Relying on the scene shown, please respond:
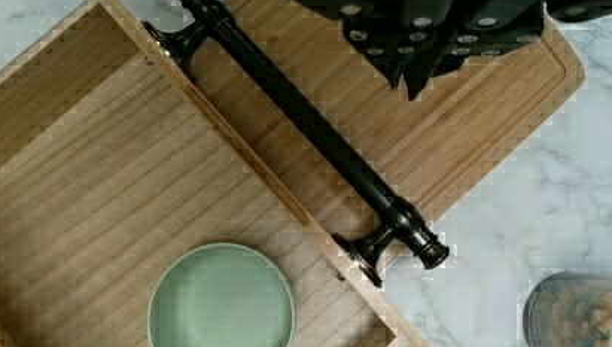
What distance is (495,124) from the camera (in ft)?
1.397

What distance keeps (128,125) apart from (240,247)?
0.160m

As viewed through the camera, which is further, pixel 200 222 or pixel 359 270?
pixel 200 222

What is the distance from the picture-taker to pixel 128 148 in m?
0.418

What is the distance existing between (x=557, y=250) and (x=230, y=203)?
304 mm

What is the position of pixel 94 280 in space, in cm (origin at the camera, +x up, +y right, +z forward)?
(-9.3, -18.3, 40.4)

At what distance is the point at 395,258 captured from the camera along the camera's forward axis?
422 millimetres

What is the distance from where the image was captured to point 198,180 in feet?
1.350

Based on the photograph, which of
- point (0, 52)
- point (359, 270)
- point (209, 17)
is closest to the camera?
point (359, 270)

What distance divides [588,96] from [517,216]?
138 mm

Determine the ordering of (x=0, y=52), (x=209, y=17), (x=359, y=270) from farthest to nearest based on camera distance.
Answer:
(x=0, y=52), (x=209, y=17), (x=359, y=270)

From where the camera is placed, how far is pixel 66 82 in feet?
1.312

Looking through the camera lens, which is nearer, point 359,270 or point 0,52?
point 359,270

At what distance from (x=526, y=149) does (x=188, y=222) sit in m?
0.323

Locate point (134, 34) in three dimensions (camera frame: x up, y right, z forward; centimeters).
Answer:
(10.5, -12.9, 35.0)

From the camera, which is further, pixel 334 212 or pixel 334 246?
pixel 334 212

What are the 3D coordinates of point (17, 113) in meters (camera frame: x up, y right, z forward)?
(0.050, -0.241, 0.389)

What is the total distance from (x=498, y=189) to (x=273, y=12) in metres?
0.275

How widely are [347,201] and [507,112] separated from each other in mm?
172

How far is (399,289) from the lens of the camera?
426 millimetres

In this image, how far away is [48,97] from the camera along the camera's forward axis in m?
0.399

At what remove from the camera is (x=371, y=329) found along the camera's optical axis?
38.9cm

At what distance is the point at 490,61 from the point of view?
433mm
